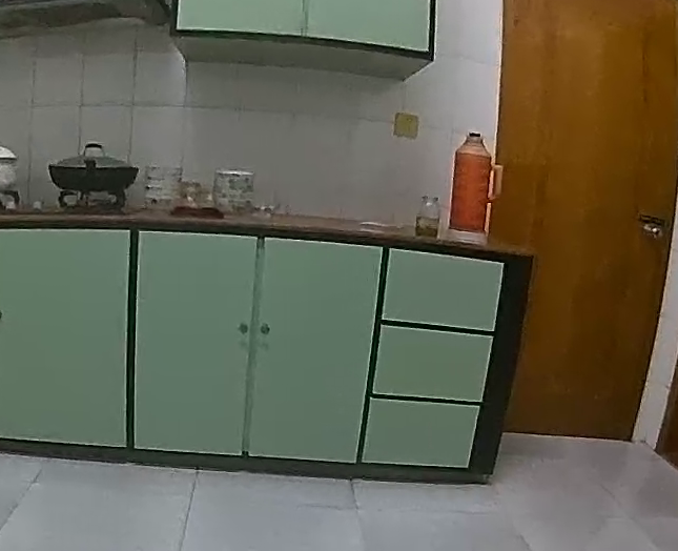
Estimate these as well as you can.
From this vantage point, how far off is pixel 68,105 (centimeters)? The camera sees pixel 68,105 at a depth of 222.0 centimeters.
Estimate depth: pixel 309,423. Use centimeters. The distance between the lens and pixel 309,423 is 195.5 centimeters.
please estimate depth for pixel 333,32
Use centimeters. Seen from the camera, pixel 333,32 lies at a depth of 187.5 centimeters.
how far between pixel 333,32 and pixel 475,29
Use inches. The distance of pixel 333,32 from pixel 475,29 is about 29.8 inches.
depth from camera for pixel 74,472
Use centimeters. The range from the camera to pixel 74,472 is 179.9 centimeters.
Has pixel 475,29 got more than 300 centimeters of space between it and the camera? No.
